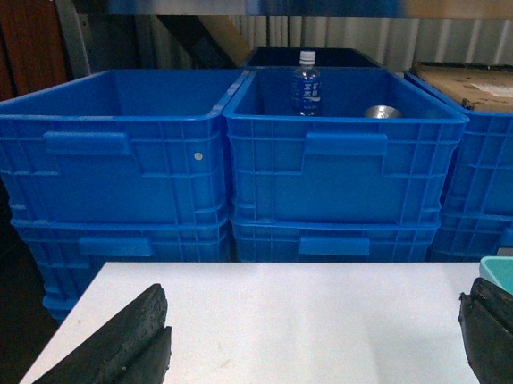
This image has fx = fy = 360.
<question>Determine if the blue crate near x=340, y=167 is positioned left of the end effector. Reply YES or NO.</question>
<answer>NO</answer>
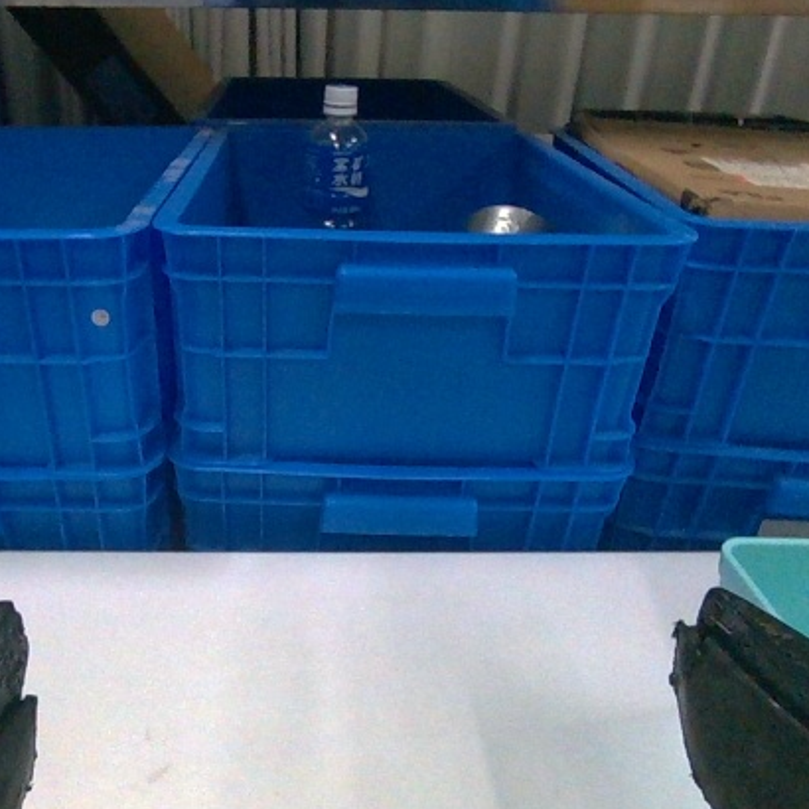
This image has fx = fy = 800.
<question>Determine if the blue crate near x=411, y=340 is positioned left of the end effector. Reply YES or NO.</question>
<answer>NO</answer>
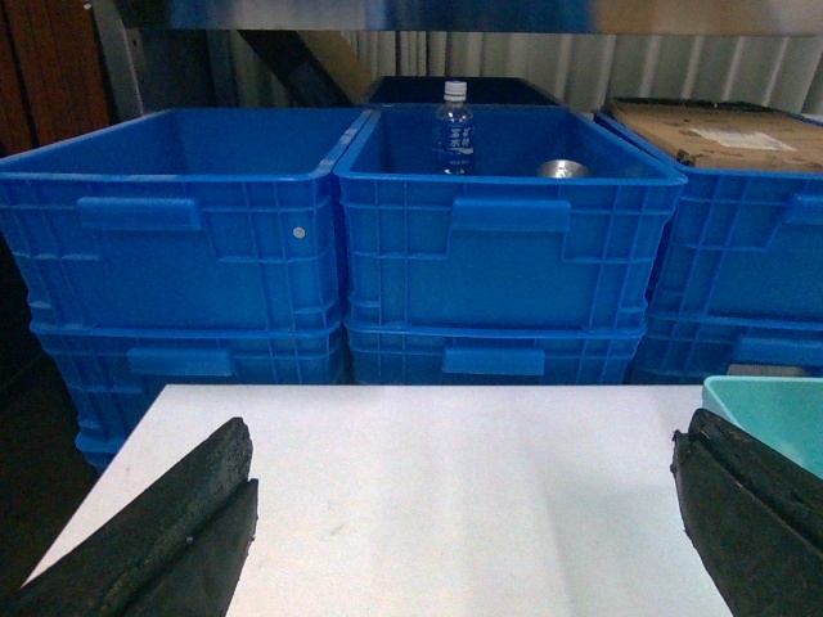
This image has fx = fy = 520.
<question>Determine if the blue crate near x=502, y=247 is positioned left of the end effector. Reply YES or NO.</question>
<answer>NO</answer>
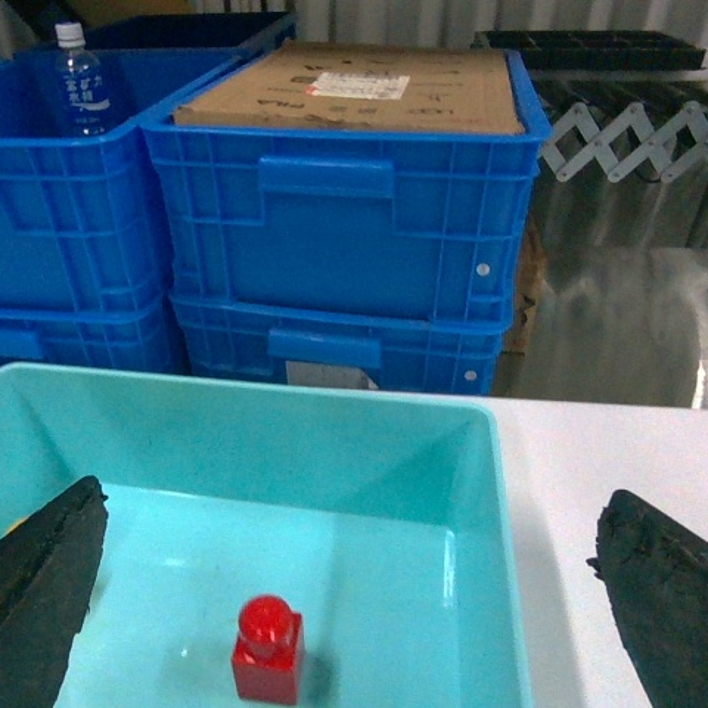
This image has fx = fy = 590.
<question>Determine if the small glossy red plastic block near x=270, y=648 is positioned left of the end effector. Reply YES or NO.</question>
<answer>YES</answer>
